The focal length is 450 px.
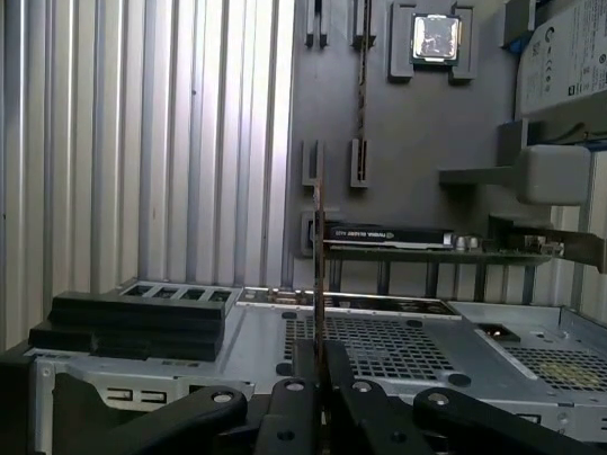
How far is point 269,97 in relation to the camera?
34.5 cm

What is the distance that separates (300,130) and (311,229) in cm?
7.8

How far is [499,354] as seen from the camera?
0.820 ft

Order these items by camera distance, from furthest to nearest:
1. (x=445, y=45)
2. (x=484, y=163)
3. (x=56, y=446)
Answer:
(x=484, y=163), (x=445, y=45), (x=56, y=446)

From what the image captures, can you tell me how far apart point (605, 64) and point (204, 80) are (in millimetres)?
264

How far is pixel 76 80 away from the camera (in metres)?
0.34

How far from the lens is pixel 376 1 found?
33.5 cm

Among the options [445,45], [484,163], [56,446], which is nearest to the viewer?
[56,446]

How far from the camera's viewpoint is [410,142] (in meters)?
0.35

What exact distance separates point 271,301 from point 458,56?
228 millimetres

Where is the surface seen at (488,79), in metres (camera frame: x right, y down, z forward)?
(0.142, -0.115, 0.345)

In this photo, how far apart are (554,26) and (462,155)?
0.10 meters

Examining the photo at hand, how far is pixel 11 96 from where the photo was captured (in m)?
0.34

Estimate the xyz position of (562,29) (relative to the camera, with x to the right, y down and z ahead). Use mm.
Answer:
(166, -126, 285)

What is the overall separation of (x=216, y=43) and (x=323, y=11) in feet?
0.28

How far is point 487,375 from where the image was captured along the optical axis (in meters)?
0.22

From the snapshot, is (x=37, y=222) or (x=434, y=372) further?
(x=37, y=222)

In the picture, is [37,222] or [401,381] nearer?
[401,381]

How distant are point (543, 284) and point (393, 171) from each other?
0.15 meters

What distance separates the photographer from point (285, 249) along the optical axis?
357 mm

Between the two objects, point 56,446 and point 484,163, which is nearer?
point 56,446

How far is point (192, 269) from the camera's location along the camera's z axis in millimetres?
357

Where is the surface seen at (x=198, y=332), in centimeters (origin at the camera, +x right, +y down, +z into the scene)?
(-5.2, 5.2, 21.9)
